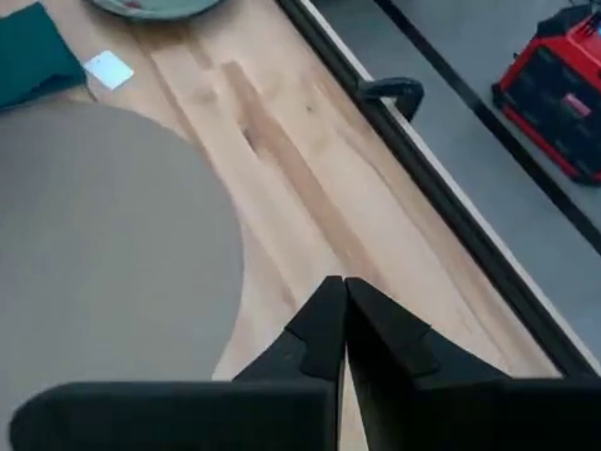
Query: Which sits in front relative to the camera, the spot at pixel <395, 33> or the spot at pixel <282, 226>?
a. the spot at pixel <282, 226>
b. the spot at pixel <395, 33>
Result: a.
Query: Which sits in front relative to the camera, the spot at pixel <227, 183> or the spot at pixel <496, 125>?
a. the spot at pixel <496, 125>
b. the spot at pixel <227, 183>
Result: b.
Query: Which sits in front relative to the camera, the spot at pixel <564, 239> or the spot at pixel <363, 41>?
a. the spot at pixel <564, 239>
b. the spot at pixel <363, 41>
Result: a.
Query: Can you tell how far the spot at pixel <498, 21> is from the camera?
a. 1.8 m
b. 1.2 m
c. 0.8 m
d. 0.5 m
Result: a.
Query: If you measured straight from the spot at pixel <282, 226> to the spot at pixel <395, 33> with a ruler, what would you get?
a. 6.1 m
b. 0.8 m
c. 1.6 m
d. 3.1 m
Result: c.
Query: Find the distance between the spot at pixel <496, 125> and the spot at pixel <227, 183>.
a. 1.5 m
b. 0.9 m
c. 2.4 m
Result: a.
